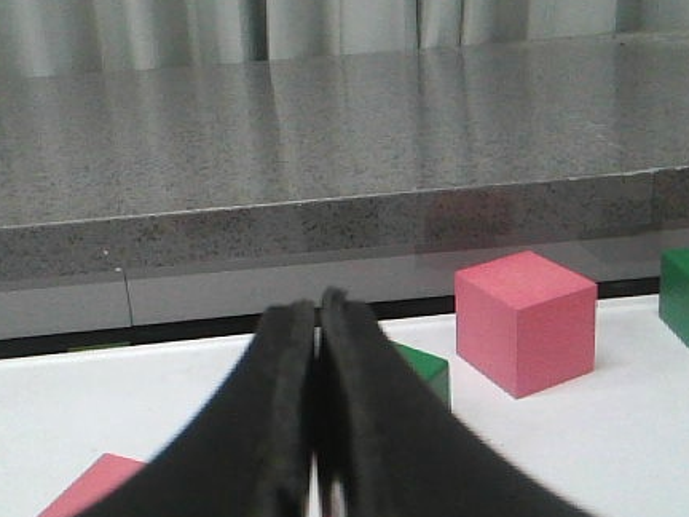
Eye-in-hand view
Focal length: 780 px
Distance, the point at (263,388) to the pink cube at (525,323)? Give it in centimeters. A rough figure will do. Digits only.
39
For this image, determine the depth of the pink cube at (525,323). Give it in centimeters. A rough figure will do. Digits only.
46
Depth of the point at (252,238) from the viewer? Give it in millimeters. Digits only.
538
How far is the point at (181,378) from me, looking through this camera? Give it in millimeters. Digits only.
516
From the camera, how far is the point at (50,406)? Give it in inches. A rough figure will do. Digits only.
20
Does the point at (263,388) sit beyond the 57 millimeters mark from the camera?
yes
